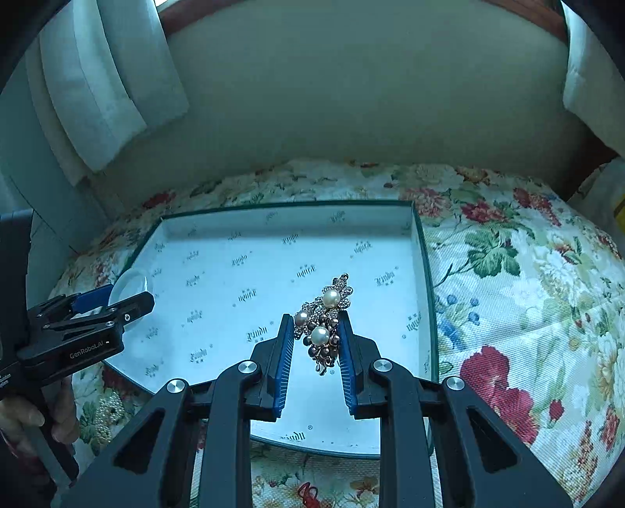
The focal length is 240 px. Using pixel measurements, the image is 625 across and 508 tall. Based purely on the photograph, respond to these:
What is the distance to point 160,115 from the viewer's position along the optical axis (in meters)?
0.299

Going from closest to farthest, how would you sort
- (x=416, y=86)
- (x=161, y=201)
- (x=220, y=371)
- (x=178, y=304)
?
(x=220, y=371) → (x=178, y=304) → (x=416, y=86) → (x=161, y=201)

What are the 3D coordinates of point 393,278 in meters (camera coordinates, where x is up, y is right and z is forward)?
(-0.014, 0.068, 0.201)

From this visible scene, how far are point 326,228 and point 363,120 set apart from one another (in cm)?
26.9

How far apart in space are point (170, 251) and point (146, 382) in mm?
179

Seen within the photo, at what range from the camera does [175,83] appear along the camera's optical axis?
28.1 cm

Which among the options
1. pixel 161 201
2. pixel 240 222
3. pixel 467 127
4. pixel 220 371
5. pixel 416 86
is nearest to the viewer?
pixel 220 371

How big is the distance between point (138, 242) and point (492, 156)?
72.2 centimetres

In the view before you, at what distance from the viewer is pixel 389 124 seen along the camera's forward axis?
374 mm

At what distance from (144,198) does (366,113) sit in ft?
1.831

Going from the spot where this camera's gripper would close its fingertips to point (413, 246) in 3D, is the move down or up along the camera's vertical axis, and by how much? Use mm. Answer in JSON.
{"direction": "up", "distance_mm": 51}

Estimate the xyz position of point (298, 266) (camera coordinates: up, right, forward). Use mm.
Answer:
(-5, -16, 228)

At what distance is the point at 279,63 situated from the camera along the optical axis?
30.7 centimetres

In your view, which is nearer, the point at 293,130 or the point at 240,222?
the point at 240,222

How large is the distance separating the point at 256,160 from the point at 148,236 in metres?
0.278

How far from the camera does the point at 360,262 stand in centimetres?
21.8

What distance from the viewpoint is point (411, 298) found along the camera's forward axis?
0.605ft

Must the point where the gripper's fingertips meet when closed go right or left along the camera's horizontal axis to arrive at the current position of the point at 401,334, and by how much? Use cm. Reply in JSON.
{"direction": "right", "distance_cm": 6.4}

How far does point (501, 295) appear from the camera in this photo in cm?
16.7

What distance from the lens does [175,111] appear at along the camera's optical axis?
314 millimetres

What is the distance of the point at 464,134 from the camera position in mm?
351

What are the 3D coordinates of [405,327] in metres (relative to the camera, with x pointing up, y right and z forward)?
(-0.050, 0.069, 0.170)

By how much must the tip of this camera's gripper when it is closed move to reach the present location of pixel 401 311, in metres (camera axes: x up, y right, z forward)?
(-0.003, 0.067, 0.050)

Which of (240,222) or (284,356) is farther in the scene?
(240,222)

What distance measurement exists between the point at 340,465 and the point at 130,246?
1.486ft

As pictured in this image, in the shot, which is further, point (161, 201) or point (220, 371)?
point (161, 201)

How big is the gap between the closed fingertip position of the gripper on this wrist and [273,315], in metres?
0.078
